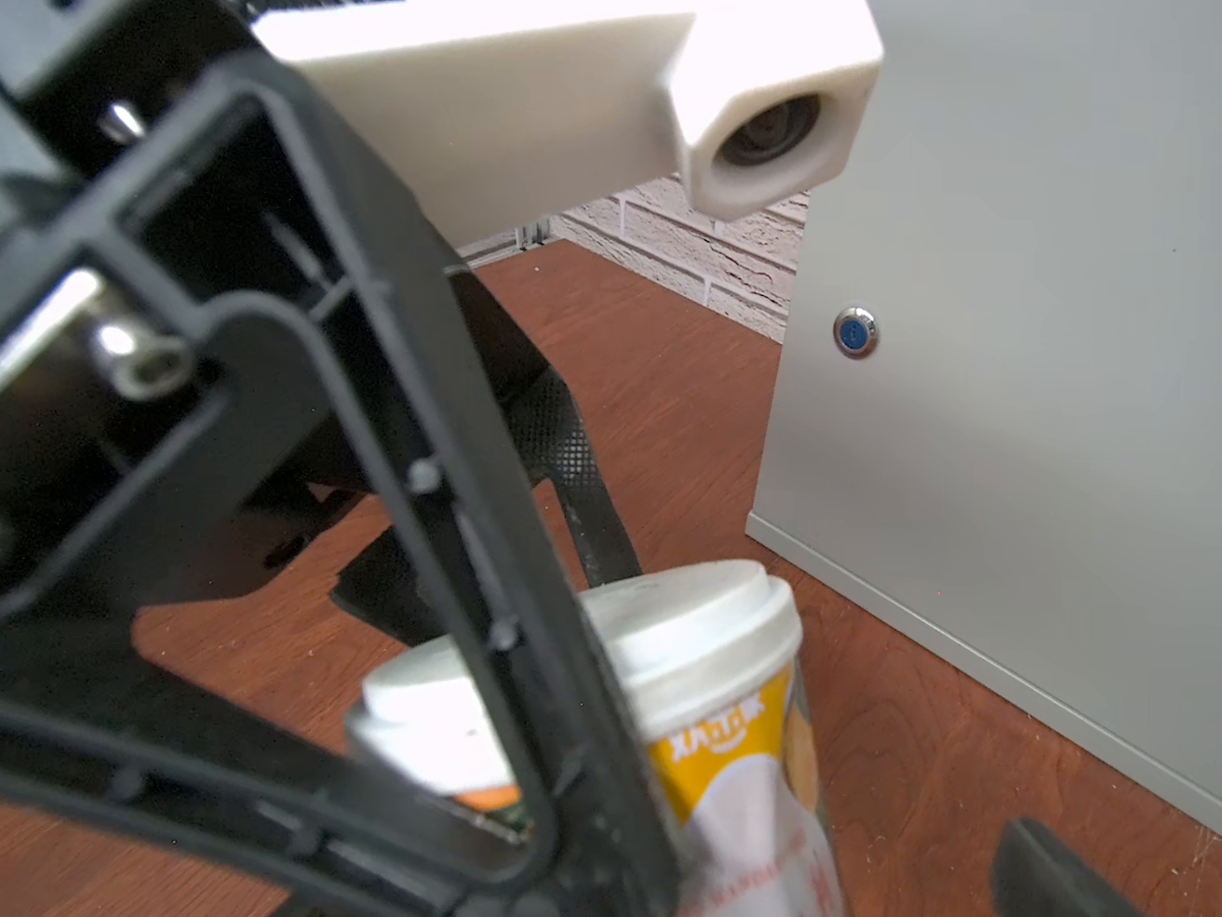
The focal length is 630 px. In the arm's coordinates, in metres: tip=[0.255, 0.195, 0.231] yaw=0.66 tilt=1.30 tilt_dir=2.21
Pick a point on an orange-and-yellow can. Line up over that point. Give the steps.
Orange-and-yellow can: pixel (739, 824)
Spot straight below the gripper: (689, 856)
Offset right in the image ≈ 0.003 m
Offset up in the image ≈ -0.007 m (as if seen from straight overhead; perspective puts the point's pixel above the landing spot)
Image right, in the arm's axes = (cos(yaw), sin(yaw)) = (cos(0.66), sin(0.66)) = (0.790, 0.613)
Image up, in the arm's axes = (-sin(yaw), cos(yaw)) = (-0.613, 0.790)
Move = offset right * image right + offset up * image up = 0.003 * (0.790, 0.613) + (-0.007) * (-0.613, 0.790) = (0.007, -0.004) m
Target = tip + move = (0.255, 0.195) + (0.007, -0.004) = (0.262, 0.191) m
Length of the move = sqrt(0.007^2 + (-0.004)^2) = 0.008 m
Lined up already (within 0.02 m)? 0.008 < 0.02, so yes
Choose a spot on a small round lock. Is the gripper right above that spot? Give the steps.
Small round lock: pixel (855, 330)
Spot straight below the gripper: (689, 856)
Offset right in the image ≈ 0.092 m
Offset up in the image ≈ 0.268 m
Image right, in the arm's axes = (cos(yaw), sin(yaw)) = (cos(0.66), sin(0.66)) = (0.790, 0.613)
Image up, in the arm's axes = (-sin(yaw), cos(yaw)) = (-0.613, 0.790)
Move = offset right * image right + offset up * image up = 0.092 * (0.790, 0.613) + 0.268 * (-0.613, 0.790) = (-0.092, 0.268) m
Target = tip + move = (0.255, 0.195) + (-0.092, 0.268) = (0.163, 0.463) m
Length of the move = sqrt((-0.092)^2 + 0.268^2) = 0.283 m
Lined up (within 0.02 m)? 0.283 >= 0.02, so no
